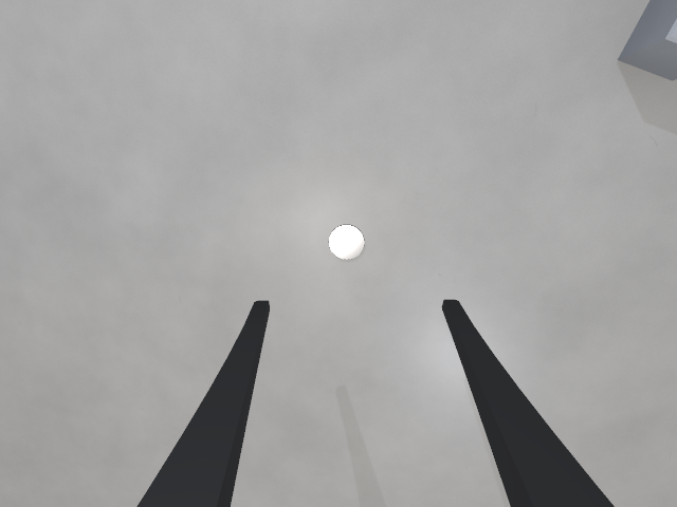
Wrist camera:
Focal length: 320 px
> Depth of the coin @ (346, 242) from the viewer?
8.0 inches
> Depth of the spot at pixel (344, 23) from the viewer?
6.9 inches
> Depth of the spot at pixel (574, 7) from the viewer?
6.4 inches
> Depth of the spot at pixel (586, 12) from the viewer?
6.4 inches
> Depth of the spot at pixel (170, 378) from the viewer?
9.7 inches
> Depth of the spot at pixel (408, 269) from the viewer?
8.1 inches
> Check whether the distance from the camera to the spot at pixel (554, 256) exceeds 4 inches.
yes
